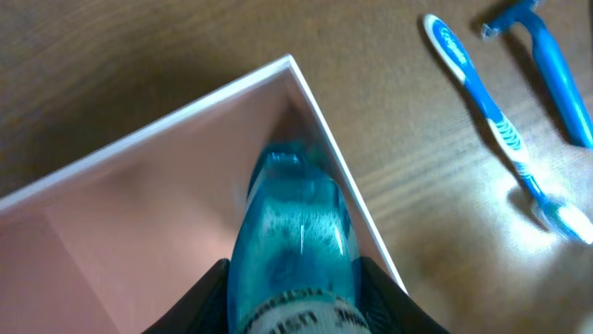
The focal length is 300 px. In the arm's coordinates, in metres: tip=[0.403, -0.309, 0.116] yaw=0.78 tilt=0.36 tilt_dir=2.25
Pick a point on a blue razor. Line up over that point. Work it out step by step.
Blue razor: at (548, 58)
Spot straight below the gripper: (290, 198)
Gap right in the image ≈ 0.166 m
Gap up in the image ≈ 0.096 m
Image right, in the arm's axes = (cos(yaw), sin(yaw)) = (cos(0.78), sin(0.78)) = (0.711, 0.703)
Image up, in the arm's axes = (-sin(yaw), cos(yaw)) = (-0.703, 0.711)
Move = gap right × image right + gap up × image up = 0.166 × (0.711, 0.703) + 0.096 × (-0.703, 0.711) = (0.051, 0.185) m
Target = tip + move = (0.403, -0.309) + (0.051, 0.185) = (0.454, -0.124) m
Length of the move = √(0.051² + 0.185²) = 0.192 m
Lined up before the move (within 0.02 m)? 0.192 ≥ 0.02, so no
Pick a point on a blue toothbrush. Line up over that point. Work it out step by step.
Blue toothbrush: at (565, 219)
Spot straight below the gripper: (290, 198)
Gap right in the image ≈ 0.187 m
Gap up in the image ≈ -0.010 m
Image right, in the arm's axes = (cos(yaw), sin(yaw)) = (cos(0.78), sin(0.78)) = (0.711, 0.703)
Image up, in the arm's axes = (-sin(yaw), cos(yaw)) = (-0.703, 0.711)
Move = gap right × image right + gap up × image up = 0.187 × (0.711, 0.703) + (-0.010) × (-0.703, 0.711) = (0.140, 0.124) m
Target = tip + move = (0.403, -0.309) + (0.140, 0.124) = (0.543, -0.185) m
Length of the move = √(0.140² + 0.124²) = 0.187 m
Lined up before the move (within 0.02 m)? 0.187 ≥ 0.02, so no
